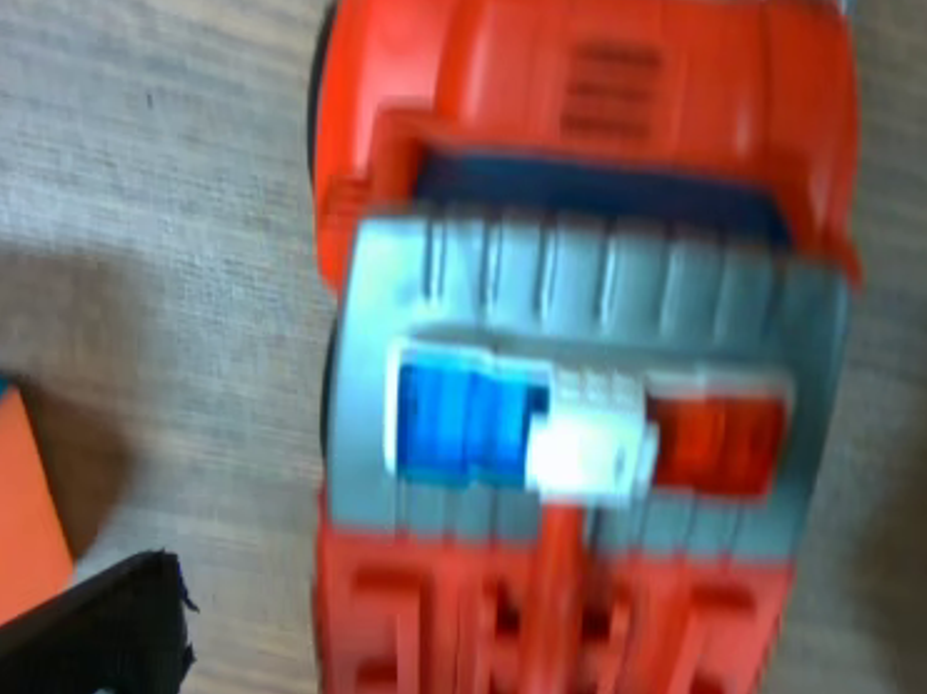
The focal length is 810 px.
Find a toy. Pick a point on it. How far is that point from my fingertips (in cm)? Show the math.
Where the fingertips would meet: at (570, 593), depth ≈ 9.5 cm
Toy: at (585, 68), depth ≈ 7.2 cm
Forward = object depth − fingertip depth = 7.2 − 9.5 = -2.3 cm
Right of the fingertips ≈ 0.2 cm
Down from the fingertips ≈ -5.5 cm
Total distance = √(forward² + right² + down²) = √((-2.3)² + 0.2² + (-5.5)²) = 6.0 cm
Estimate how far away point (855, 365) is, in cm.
14.2
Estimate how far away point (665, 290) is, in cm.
6.1
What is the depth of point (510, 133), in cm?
7.2
